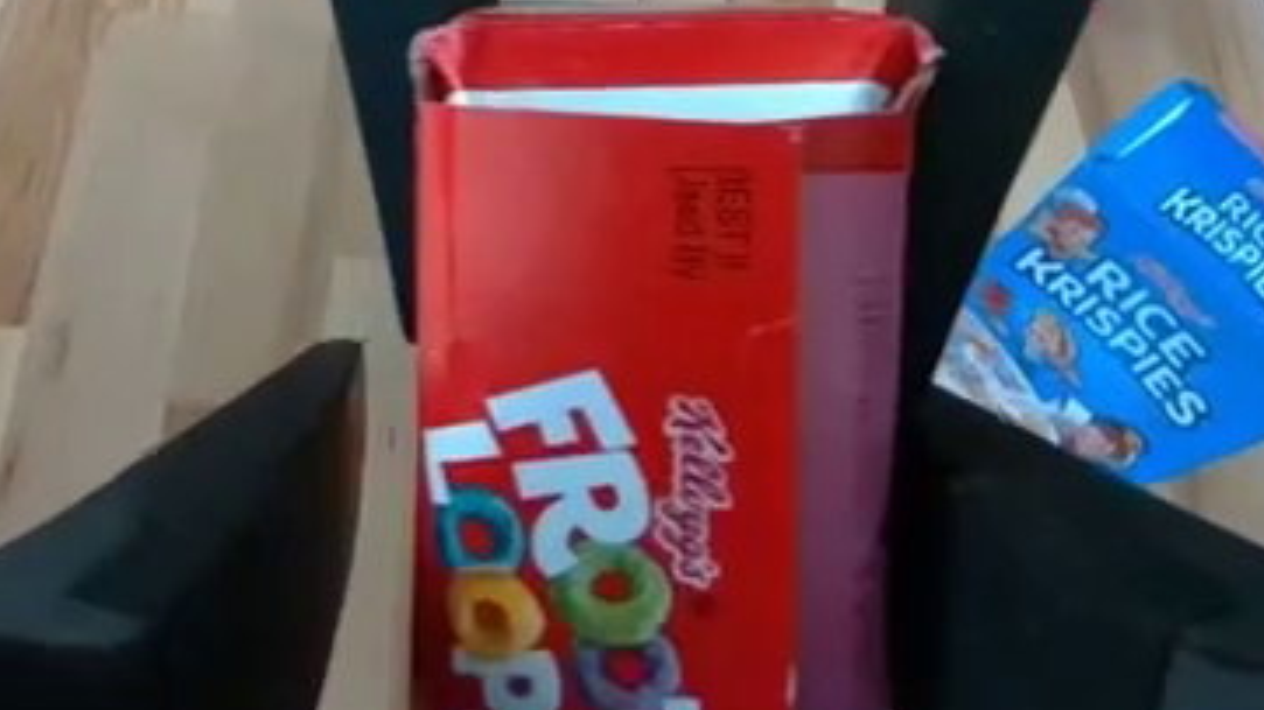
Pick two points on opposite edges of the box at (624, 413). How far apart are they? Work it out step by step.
Actual size ≈ 3.2 cm
Endpoints: (416, 413), (889, 415)
Size in the image = √((889 - 416)² + (415 - 413)²) = 473 px
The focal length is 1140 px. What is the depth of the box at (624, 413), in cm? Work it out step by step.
Depth = focal length · actual size / size in the image = 1140 · 3.2 / 473 = 7.7 cm
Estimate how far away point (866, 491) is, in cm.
7.5
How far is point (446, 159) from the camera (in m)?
0.077
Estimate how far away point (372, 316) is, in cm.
35.1
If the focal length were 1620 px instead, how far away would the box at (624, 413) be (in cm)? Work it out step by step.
Depth = focal length · actual size / size in the image = 1620 · 3.2 / 473 = 11.0 cm
